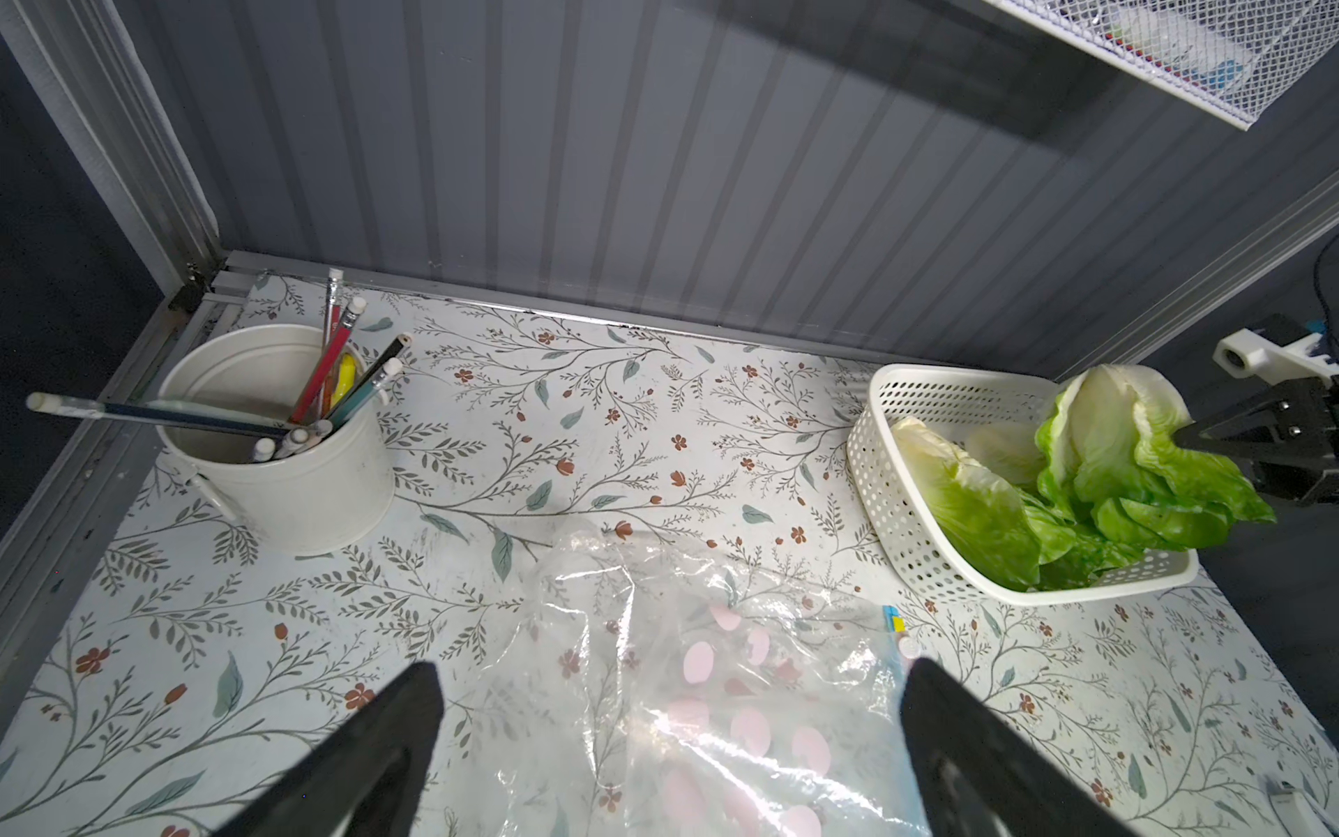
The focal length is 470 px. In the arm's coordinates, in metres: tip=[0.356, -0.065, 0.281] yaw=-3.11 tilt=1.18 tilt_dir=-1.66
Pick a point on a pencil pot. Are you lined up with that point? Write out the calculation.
Pencil pot: pixel (289, 464)
Spot straight below the gripper: (550, 788)
Error right in the image ≈ -0.163 m
Error up in the image ≈ 0.118 m
Image right, in the arm's axes = (cos(yaw), sin(yaw)) = (cos(-3.11), sin(-3.11)) = (-1.000, -0.032)
Image up, in the arm's axes = (-sin(yaw), cos(yaw)) = (0.032, -1.000)
Move = error right * image right + error up * image up = -0.163 * (-1.000, -0.032) + 0.118 * (0.032, -1.000) = (0.167, -0.113) m
Goal = tip + move = (0.356, -0.065) + (0.167, -0.113) = (0.523, -0.178) m
Distance to move = sqrt(0.167^2 + (-0.113)^2) = 0.202 m
Lined up (within 0.02 m)? 0.202 >= 0.02, so no
